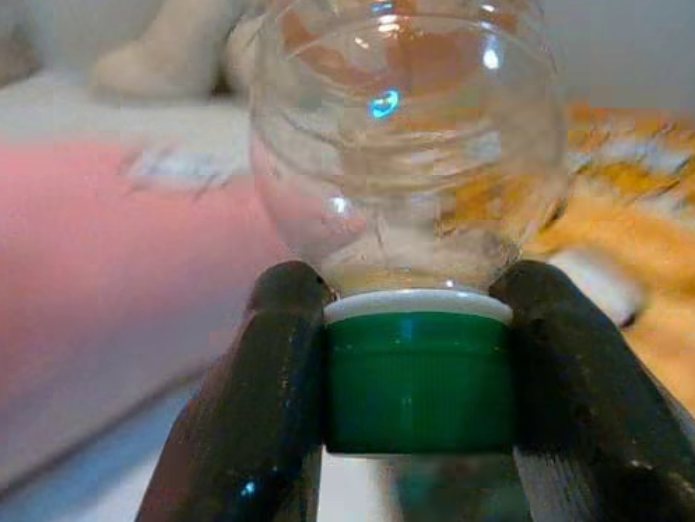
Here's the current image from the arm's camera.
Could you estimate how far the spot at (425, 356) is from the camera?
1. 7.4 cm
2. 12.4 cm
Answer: 1.
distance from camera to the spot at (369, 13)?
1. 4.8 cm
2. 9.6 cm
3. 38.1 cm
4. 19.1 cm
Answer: 2.
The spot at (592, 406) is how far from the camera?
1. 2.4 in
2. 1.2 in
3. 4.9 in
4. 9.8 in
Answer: 1.
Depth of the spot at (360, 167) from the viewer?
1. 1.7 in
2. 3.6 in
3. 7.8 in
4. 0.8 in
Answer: 2.
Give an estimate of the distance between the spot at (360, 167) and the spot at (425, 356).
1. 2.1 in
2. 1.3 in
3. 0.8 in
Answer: 2.
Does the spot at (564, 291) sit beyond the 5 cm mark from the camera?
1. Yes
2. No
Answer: 1.
